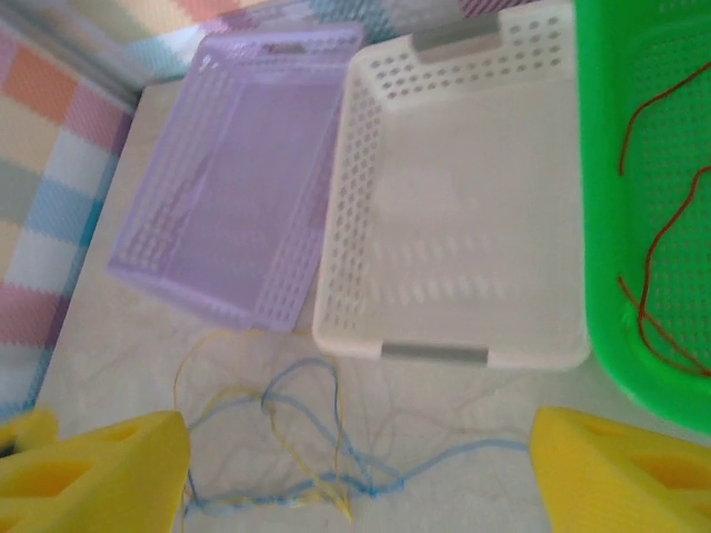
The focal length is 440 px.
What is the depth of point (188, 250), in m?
0.585
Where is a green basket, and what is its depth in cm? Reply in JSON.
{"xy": [640, 47], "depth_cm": 38.7}
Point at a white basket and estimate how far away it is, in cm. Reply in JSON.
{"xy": [452, 261], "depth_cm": 41.4}
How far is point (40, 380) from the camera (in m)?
0.703
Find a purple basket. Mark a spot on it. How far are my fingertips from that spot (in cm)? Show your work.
Where the fingertips would meet: pixel (357, 432), depth ≈ 9.3 cm
Purple basket: pixel (220, 238), depth ≈ 56.4 cm
Ahead = object depth - fingertip depth = 56.4 - 9.3 = 47.1 cm
Right of the fingertips ≈ -16.9 cm
Down from the fingertips ≈ -7.4 cm
Total distance = sqrt(ahead^2 + right^2 + down^2) = sqrt(47.1^2 + (-16.9)^2 + (-7.4)^2) = 50.6 cm
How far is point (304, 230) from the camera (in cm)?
44.1
